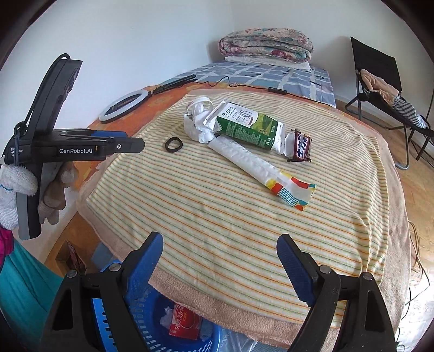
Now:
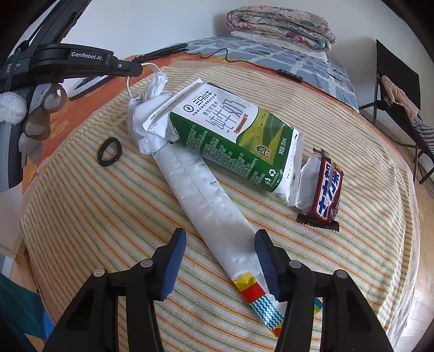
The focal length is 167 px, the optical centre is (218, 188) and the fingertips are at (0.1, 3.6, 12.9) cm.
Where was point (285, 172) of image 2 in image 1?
[276, 139]
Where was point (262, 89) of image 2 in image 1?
[258, 103]
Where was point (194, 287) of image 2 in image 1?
[242, 193]
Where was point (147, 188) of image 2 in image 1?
[207, 158]
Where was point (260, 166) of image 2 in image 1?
[263, 137]
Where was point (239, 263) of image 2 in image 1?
[265, 176]
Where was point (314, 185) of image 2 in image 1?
[293, 144]
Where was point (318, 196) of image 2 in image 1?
[296, 149]
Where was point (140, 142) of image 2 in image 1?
[200, 135]
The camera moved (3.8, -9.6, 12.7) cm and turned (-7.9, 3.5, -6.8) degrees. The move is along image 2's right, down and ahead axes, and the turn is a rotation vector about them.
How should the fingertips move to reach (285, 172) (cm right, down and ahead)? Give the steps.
Same point in image 1: (276, 139)
Lens distortion: too large to triangulate
Estimated depth ~ 13.2 cm
Right of the camera ~ 5.7 cm
Down from the camera ~ -1.3 cm
From the fingertips = (right, down, depth) - fingertips = (5.7, -1.3, 13.2) - (0.1, 3.6, 12.9) = (5.6, -4.9, 0.3) cm
Would closing now pinch that exact spot? no
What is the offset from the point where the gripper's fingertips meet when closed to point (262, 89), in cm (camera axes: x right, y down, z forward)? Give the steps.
Same point in image 1: (258, 103)
Lens distortion: too large to triangulate
Estimated depth ~ 24.1 cm
Right of the camera ~ 7.5 cm
Down from the camera ~ -16.9 cm
From the fingertips = (right, down, depth) - fingertips = (7.5, -16.9, 24.1) - (0.1, 3.6, 12.9) = (7.4, -20.5, 11.2) cm
Would closing now pinch that exact spot? no
